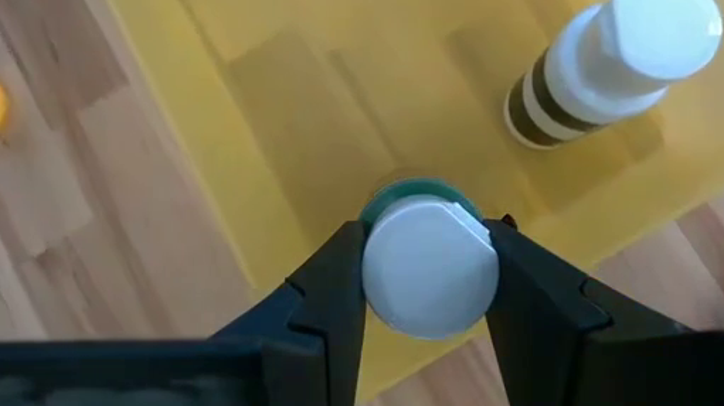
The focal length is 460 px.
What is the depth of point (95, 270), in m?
0.208
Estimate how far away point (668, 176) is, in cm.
20.1
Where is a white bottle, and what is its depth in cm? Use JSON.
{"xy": [639, 40], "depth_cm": 10.7}
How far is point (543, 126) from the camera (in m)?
0.168
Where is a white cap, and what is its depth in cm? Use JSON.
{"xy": [428, 263], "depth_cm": 8.8}
